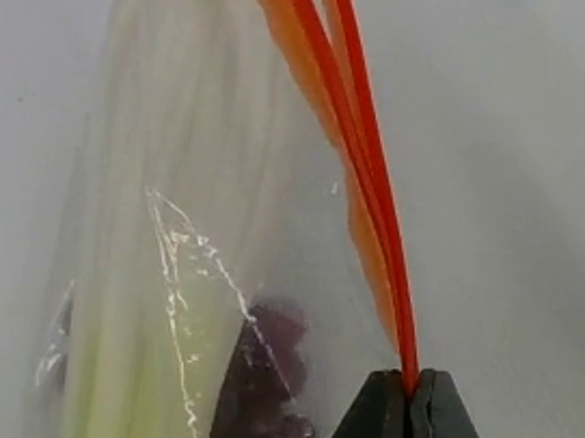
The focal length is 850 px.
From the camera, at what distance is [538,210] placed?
1.130ft

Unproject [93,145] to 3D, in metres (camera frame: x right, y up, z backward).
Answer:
(-0.082, 0.030, -0.372)

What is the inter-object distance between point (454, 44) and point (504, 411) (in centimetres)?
16.1

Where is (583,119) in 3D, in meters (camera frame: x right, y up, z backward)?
(0.125, 0.043, -0.354)

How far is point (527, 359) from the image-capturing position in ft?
1.071

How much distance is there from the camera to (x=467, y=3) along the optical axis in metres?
0.377

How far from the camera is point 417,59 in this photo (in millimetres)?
371

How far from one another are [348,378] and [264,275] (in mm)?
56

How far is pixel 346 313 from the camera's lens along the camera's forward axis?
34.3 centimetres

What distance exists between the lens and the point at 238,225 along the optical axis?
35.6 cm

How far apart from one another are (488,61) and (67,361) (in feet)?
0.710

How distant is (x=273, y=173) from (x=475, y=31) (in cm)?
10.9

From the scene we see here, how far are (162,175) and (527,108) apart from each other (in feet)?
0.514

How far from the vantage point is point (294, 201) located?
361 mm

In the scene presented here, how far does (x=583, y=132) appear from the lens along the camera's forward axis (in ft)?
1.156

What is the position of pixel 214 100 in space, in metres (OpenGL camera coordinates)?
(-0.032, 0.050, -0.374)

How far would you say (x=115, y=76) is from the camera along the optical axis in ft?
1.248

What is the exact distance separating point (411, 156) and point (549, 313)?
0.288 ft
